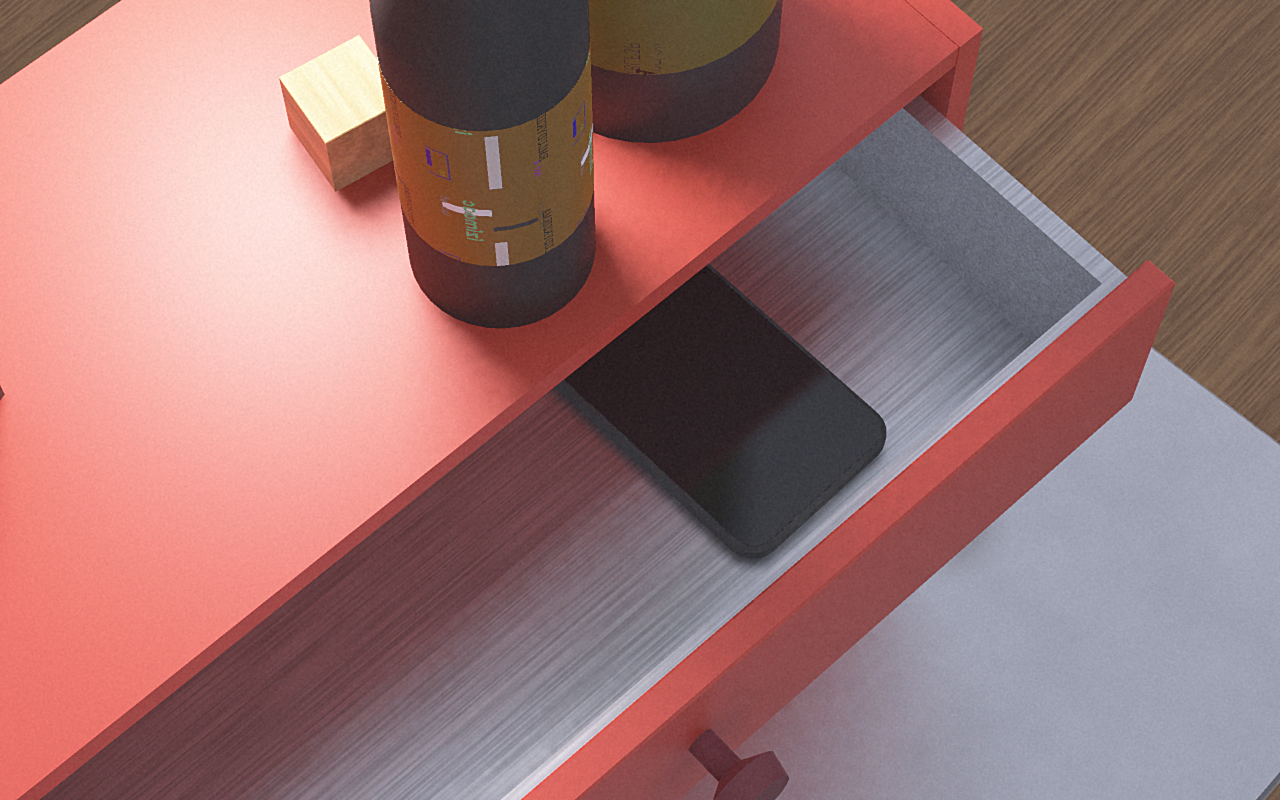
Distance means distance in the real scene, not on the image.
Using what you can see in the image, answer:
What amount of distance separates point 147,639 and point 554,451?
0.612 ft

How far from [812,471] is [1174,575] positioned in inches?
15.31

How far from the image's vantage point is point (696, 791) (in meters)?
1.187

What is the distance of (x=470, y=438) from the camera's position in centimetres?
80.9

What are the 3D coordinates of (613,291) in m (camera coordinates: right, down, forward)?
(-0.008, -0.034, 0.831)

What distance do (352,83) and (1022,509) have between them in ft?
1.715

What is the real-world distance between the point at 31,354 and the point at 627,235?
19.2 cm

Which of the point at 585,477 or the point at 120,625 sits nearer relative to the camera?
the point at 120,625

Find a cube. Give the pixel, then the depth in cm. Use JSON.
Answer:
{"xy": [340, 112], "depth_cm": 82.6}

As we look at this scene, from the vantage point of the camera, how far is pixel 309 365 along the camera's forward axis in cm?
81.9

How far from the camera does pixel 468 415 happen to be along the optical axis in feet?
2.663

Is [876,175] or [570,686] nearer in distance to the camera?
[570,686]

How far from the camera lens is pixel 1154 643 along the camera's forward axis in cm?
121.9

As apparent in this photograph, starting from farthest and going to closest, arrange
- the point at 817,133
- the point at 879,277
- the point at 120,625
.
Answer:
the point at 879,277 > the point at 817,133 > the point at 120,625

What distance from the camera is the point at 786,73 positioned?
86.8 centimetres

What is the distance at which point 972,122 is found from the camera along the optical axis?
236.7 cm

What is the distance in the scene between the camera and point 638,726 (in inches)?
30.70

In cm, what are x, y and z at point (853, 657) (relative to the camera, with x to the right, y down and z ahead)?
(9.9, 12.0, 121.6)
